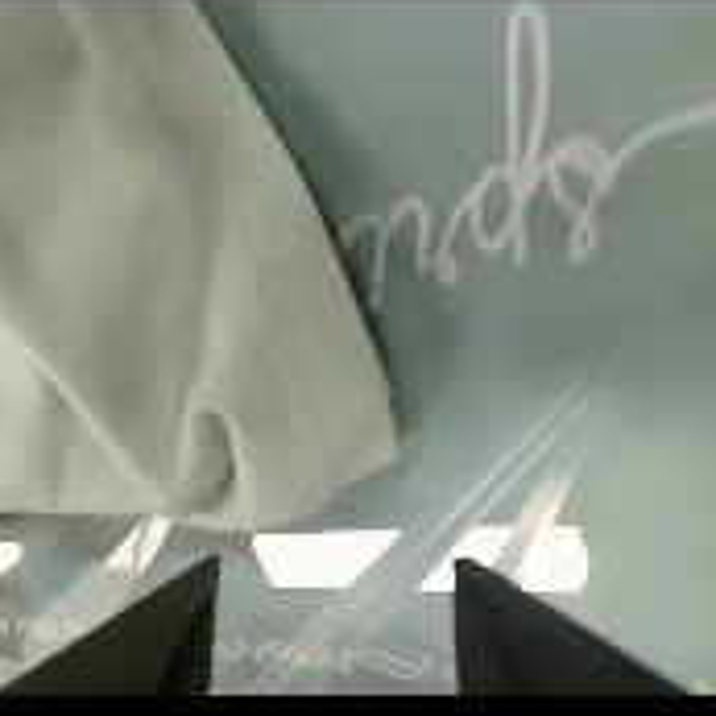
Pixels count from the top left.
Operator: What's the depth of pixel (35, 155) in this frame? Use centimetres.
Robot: 21.0 centimetres
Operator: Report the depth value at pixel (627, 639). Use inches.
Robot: 8.9 inches
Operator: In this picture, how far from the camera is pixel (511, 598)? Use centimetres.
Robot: 16.8 centimetres
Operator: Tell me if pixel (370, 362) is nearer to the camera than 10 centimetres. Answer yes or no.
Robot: no
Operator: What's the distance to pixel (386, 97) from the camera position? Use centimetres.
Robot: 20.1 centimetres
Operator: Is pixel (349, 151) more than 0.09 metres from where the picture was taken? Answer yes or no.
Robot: yes
